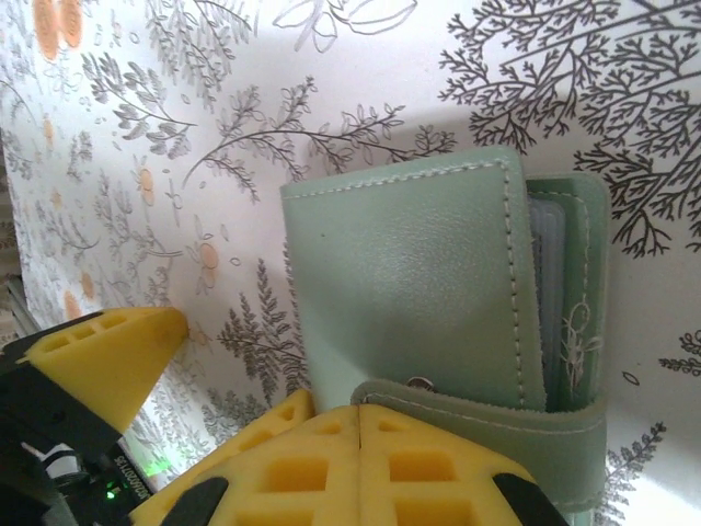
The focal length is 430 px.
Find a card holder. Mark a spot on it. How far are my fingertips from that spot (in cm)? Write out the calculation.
Where the fingertips would meet: at (359, 425), depth: about 9.3 cm
Card holder: at (412, 256), depth: about 9.0 cm
Ahead = object depth - fingertip depth = 9.0 - 9.3 = -0.3 cm
Right of the fingertips: about 1.1 cm
Down from the fingertips: about -3.7 cm
Total distance = sqrt(ahead^2 + right^2 + down^2) = sqrt((-0.3)^2 + 1.1^2 + (-3.7)^2) = 3.9 cm
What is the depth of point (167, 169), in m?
0.188
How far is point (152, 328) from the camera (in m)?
0.196
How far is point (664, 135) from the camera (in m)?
0.073
